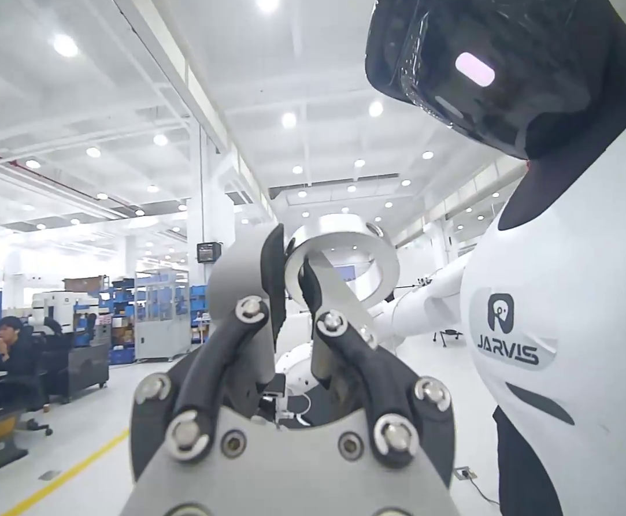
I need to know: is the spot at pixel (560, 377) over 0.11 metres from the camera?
Yes
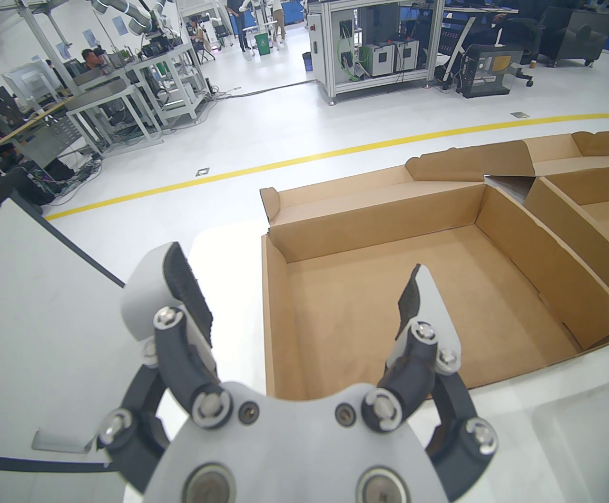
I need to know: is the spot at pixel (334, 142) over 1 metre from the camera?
Yes
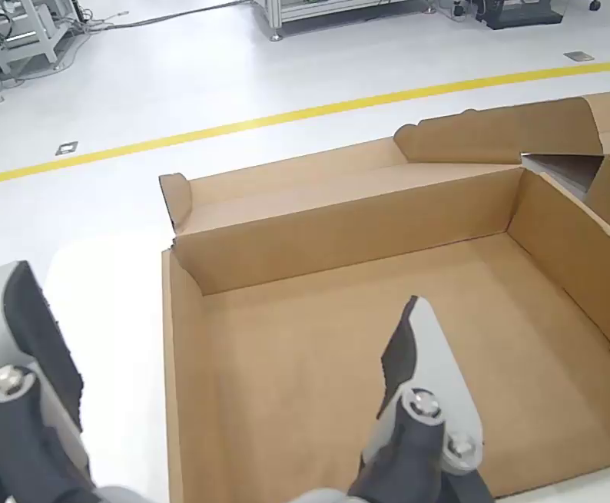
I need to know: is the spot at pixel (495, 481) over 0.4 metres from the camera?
No
